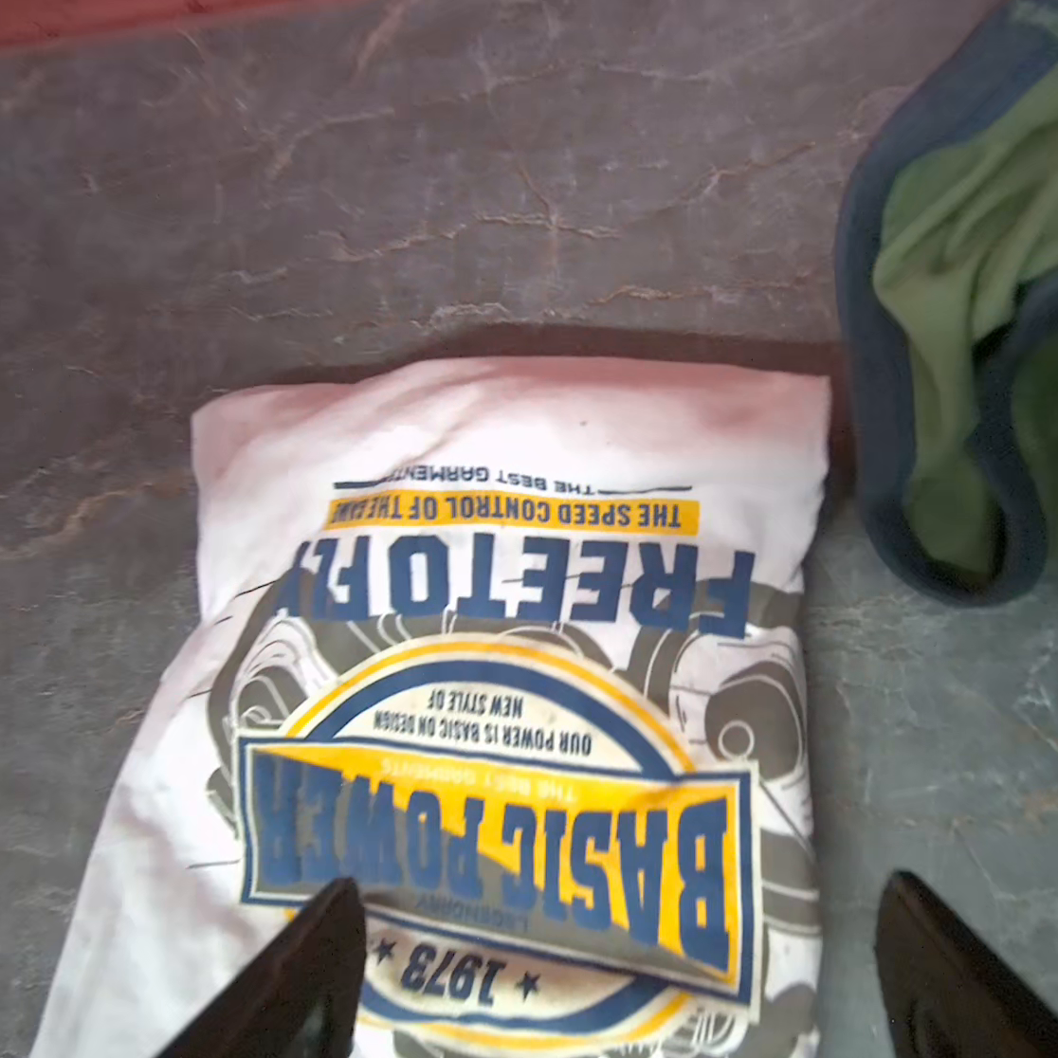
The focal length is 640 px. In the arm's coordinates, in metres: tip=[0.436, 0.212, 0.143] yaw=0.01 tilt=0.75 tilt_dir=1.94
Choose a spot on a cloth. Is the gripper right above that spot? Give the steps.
Cloth: at (480, 705)
Spot straight below the gripper: (710, 814)
Error right in the image ≈ -0.074 m
Error up in the image ≈ 0.030 m
Image right, in the arm's axes = (cos(yaw), sin(yaw)) = (cos(0.01), sin(0.01)) = (1.000, 0.010)
Image up, in the arm's axes = (-sin(yaw), cos(yaw)) = (-0.010, 1.000)
Move = error right × image right + error up × image up = -0.074 × (1.000, 0.010) + 0.030 × (-0.010, 1.000) = (-0.074, 0.029) m
New position = tip + move = (0.436, 0.212) + (-0.074, 0.029) = (0.362, 0.241) m
Length of the move = √((-0.074)² + 0.029²) = 0.079 m
Lined up (within 0.02 m)? 0.079 ≥ 0.02, so no
